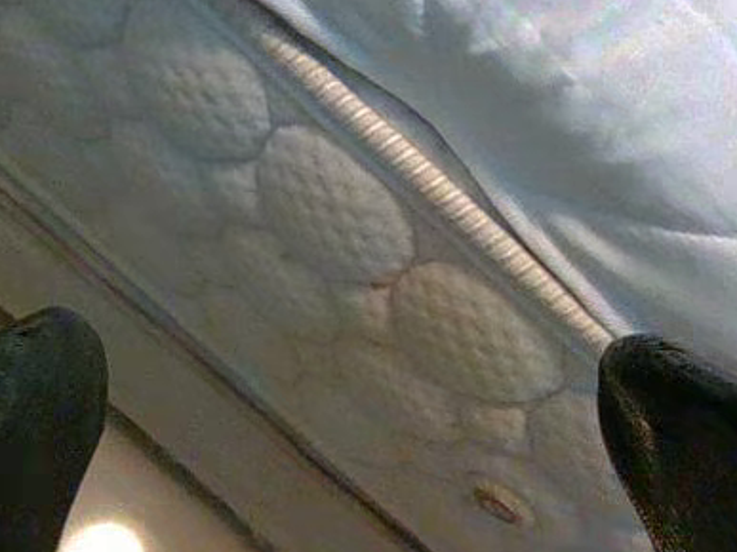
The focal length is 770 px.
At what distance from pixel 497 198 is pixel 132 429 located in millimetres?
536

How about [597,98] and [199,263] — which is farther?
[199,263]

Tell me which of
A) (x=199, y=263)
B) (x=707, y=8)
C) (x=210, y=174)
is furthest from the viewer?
(x=199, y=263)

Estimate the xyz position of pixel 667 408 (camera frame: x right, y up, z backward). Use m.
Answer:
(0.033, -0.015, -0.089)

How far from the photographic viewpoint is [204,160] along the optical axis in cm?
31.7

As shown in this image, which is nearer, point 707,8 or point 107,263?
point 707,8

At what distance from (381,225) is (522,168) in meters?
0.059

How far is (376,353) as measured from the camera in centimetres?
34.1

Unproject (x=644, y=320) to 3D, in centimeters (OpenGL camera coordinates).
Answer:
(8.9, -1.5, -25.9)

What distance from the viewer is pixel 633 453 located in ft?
0.321

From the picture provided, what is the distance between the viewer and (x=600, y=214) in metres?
0.246

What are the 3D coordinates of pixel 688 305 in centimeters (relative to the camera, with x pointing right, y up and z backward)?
(9.8, -0.9, -24.7)

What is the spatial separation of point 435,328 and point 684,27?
13.9 cm

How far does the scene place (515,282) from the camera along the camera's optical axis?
10.73 inches

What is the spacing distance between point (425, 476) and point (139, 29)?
253 millimetres

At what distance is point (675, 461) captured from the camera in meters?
0.088

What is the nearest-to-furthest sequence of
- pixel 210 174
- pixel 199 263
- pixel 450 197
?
pixel 450 197
pixel 210 174
pixel 199 263

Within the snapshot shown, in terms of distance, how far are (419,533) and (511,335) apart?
21.7 centimetres

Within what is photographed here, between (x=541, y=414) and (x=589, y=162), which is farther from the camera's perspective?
(x=541, y=414)

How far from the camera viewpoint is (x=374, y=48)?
24.8cm

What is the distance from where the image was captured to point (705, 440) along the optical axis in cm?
8.2

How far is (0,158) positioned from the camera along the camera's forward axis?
1.483 feet

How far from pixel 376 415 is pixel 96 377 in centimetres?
29.3
